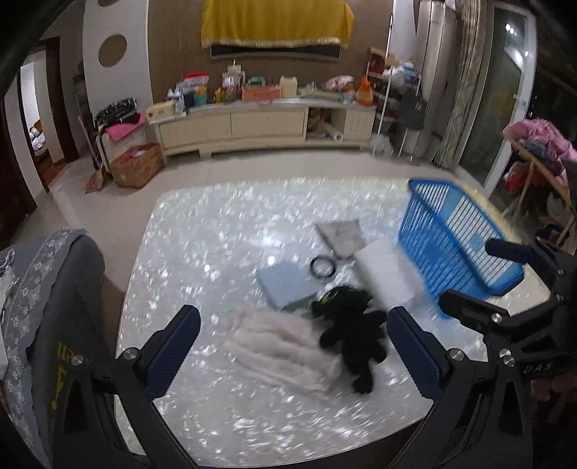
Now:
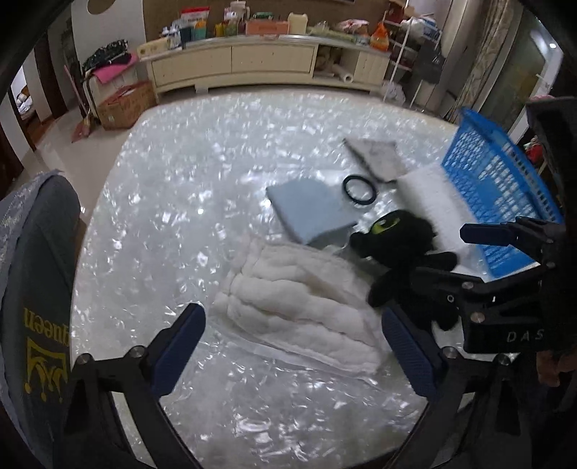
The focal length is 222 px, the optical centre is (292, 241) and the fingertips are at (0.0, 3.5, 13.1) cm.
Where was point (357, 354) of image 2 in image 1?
[312, 378]
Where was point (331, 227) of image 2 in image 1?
[299, 297]
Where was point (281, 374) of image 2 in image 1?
[264, 390]
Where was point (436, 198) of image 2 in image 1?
[383, 267]
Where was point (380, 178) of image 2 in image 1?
[340, 256]
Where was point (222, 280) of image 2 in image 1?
[227, 333]
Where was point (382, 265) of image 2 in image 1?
[331, 321]
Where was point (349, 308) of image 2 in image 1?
[306, 349]
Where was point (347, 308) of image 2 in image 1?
[305, 348]
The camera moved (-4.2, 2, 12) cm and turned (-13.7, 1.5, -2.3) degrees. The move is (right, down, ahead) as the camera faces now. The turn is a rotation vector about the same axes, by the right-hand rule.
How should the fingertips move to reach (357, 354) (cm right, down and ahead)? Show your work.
Same point in image 1: (312, 378)
Lens distortion: too large to triangulate
Depth by eye: about 16.7 cm
Right of the camera: about 5.6 cm
Down from the camera: about 9.8 cm
Offset = (right, down, depth) - fingertips = (5.6, 9.8, 16.7) - (0.0, 3.5, 13.1) = (5.6, 6.3, 3.6) cm
Between the fingers? no
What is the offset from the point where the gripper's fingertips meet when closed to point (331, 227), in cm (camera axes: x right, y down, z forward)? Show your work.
Same point in image 1: (299, 297)
Lens distortion: small
Corrected for the turn = (299, 297) rotated by (13.7, -1.5, 2.3) degrees = (292, 243)
Shift in x = 292 - 331 = -39 px
Pixels from centre = 292 - 292 = 0 px
Depth = (focal length * move right - pixels from centre * move ahead) / shift = (222 * (-4.2) - 0 * 12) / (-39) = (-932.4 - 0) / (-39) = -932.4 / (-39) = 23.9 cm
Right of the camera = (x - centre x) * depth / focal length = (331 - 292) * 23.9 / 222 = 4.2 cm
Down from the camera = (y - centre y) * depth / focal length = (227 - 241) * 23.9 / 222 = -1.5 cm
Offset = (right, down, depth) - fingertips = (4.2, -1.5, 23.9) - (0.0, 3.5, 13.1) = (4.2, -5.0, 10.8) cm
Between the fingers? no
